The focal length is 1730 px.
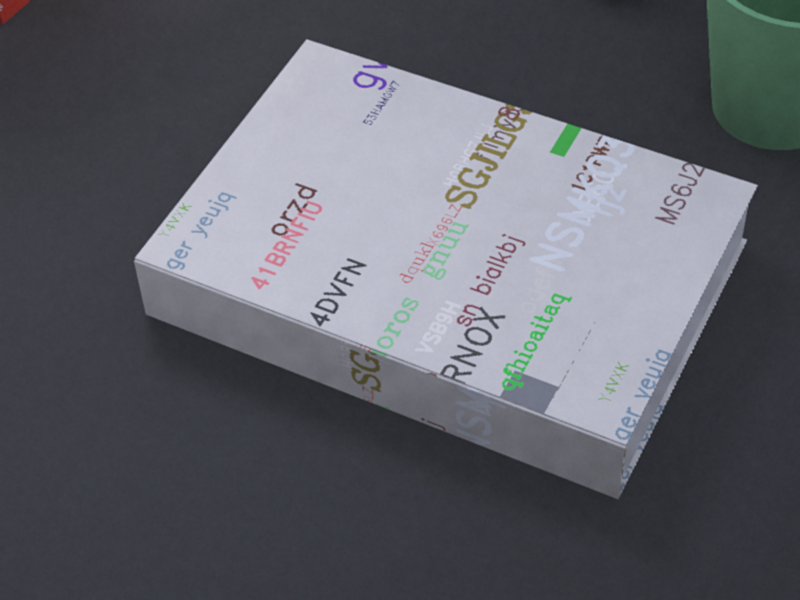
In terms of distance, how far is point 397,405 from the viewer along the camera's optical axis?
67.9 centimetres

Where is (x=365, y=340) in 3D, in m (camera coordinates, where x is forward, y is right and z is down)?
(0.662, -0.013, 0.015)

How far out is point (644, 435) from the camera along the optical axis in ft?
2.201

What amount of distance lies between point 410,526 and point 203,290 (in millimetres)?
126

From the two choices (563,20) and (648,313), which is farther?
(563,20)

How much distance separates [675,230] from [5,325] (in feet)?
0.911

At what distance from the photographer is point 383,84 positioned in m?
0.753

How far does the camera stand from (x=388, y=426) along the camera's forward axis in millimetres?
678

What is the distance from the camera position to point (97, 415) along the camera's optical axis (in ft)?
2.250

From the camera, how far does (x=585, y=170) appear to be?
71.6 cm

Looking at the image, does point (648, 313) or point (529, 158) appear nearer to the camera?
point (648, 313)

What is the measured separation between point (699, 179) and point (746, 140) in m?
0.070

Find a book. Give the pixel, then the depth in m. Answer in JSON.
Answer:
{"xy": [452, 261], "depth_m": 0.686}

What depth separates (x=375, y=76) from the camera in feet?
2.481

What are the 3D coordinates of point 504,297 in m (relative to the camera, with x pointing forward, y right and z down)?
(0.674, 0.041, -0.001)

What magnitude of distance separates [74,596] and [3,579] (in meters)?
0.028

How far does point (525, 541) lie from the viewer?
25.32 inches

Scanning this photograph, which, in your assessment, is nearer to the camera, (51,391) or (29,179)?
(51,391)
